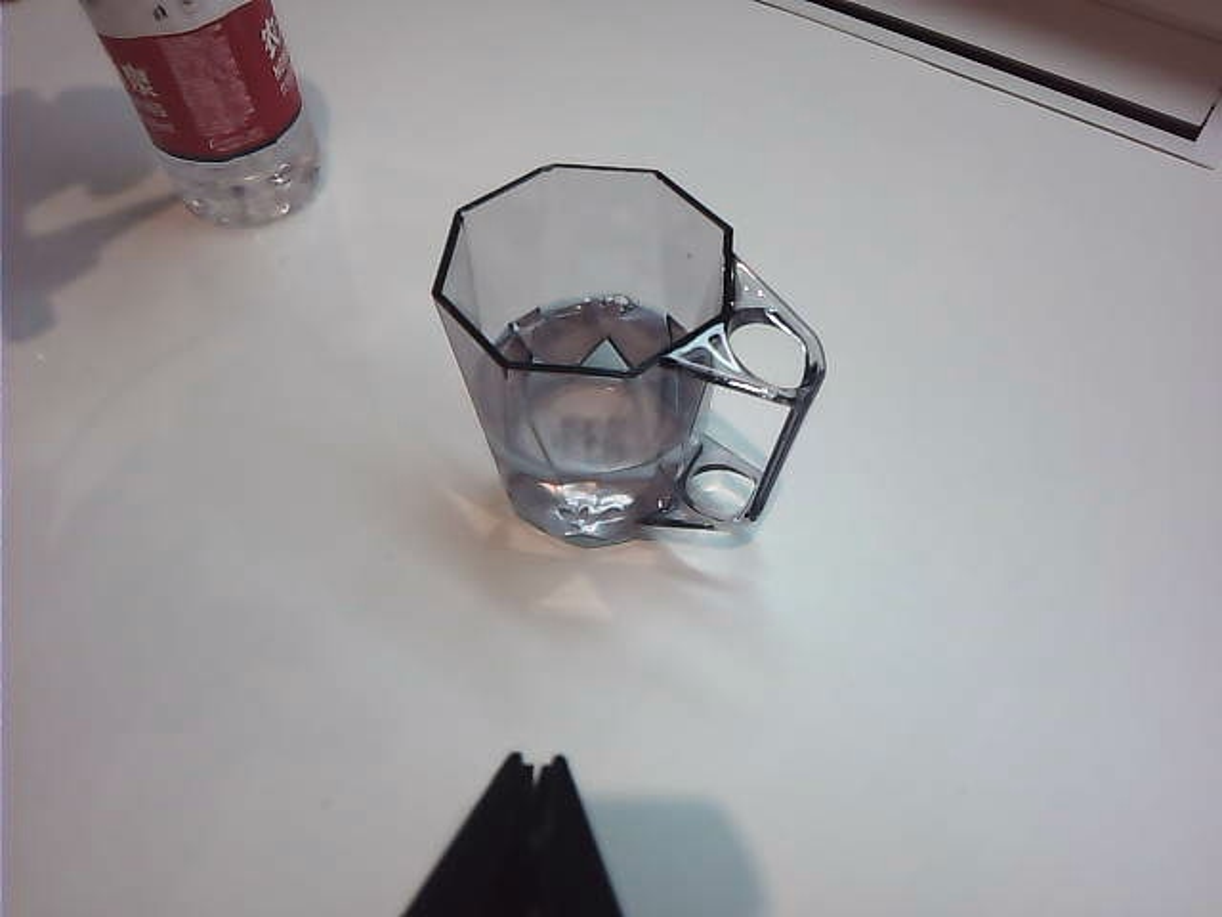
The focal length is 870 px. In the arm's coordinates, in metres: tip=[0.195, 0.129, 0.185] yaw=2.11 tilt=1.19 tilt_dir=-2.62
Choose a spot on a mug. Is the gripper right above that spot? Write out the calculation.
Mug: at (594, 344)
Going straight down, the gripper lands: below the picture
Error right in the picture: about 0.000 m
Error up in the picture: about 0.164 m
Picture right, in the arm's axes = (cos(yaw), sin(yaw)) = (cos(2.11), sin(2.11)) = (-0.513, 0.858)
Picture up, in the arm's axes = (-sin(yaw), cos(yaw)) = (-0.858, -0.513)
Move = error right * picture right + error up * picture up = 0.000 * (-0.513, 0.858) + 0.164 * (-0.858, -0.513) = (-0.141, -0.084) m
New position = tip + move = (0.195, 0.129) + (-0.141, -0.084) = (0.054, 0.045) m
Distance to move = sqrt((-0.141)^2 + (-0.084)^2) = 0.164 m
Lined up (within 0.02 m)? 0.164 >= 0.02, so no
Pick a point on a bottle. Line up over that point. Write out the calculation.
Bottle: at (212, 98)
Going straight down, the gripper lands: below the picture
Error right in the picture: about -0.148 m
Error up in the picture: about 0.271 m
Picture right, in the arm's axes = (cos(yaw), sin(yaw)) = (cos(2.11), sin(2.11)) = (-0.513, 0.858)
Picture up, in the arm's axes = (-sin(yaw), cos(yaw)) = (-0.858, -0.513)
Move = error right * picture right + error up * picture up = -0.148 * (-0.513, 0.858) + 0.271 * (-0.858, -0.513) = (-0.157, -0.266) m
New position = tip + move = (0.195, 0.129) + (-0.157, -0.266) = (0.038, -0.137) m
Distance to move = sqrt((-0.157)^2 + (-0.266)^2) = 0.309 m
Lined up before moving (within 0.02 m)? 0.309 >= 0.02, so no
